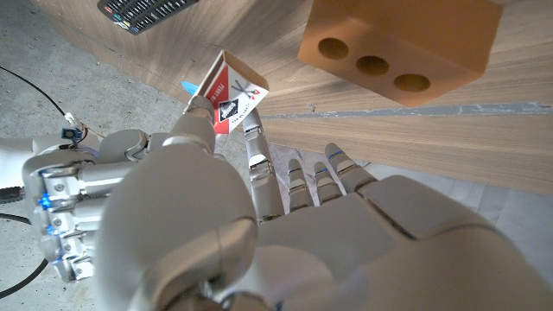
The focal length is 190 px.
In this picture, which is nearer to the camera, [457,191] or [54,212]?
[54,212]

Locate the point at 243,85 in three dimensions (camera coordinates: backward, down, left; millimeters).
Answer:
(-119, -43, 18)

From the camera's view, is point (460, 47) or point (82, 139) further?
point (82, 139)

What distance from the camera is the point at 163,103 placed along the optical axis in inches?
30.16

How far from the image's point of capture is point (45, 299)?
654 mm

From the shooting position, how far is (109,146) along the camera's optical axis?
181 mm

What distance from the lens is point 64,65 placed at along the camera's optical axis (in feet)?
1.97

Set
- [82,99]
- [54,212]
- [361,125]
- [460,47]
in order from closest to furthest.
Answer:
[460,47] < [54,212] < [361,125] < [82,99]

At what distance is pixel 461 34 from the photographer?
0.339 feet

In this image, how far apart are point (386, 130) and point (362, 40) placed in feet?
0.74

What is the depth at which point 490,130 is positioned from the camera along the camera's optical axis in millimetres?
203

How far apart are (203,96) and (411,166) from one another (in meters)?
0.45

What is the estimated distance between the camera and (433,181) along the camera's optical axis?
0.40 metres

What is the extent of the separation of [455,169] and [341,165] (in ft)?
1.08

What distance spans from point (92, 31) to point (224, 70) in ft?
1.65

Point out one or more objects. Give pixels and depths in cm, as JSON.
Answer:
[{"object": "match box", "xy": [230, 91], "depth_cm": 12.1}, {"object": "wooden block", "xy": [402, 43], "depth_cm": 10.4}]

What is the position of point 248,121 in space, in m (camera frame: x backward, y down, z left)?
(-0.148, -0.028, 0.018)

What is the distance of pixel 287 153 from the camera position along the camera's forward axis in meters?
0.82
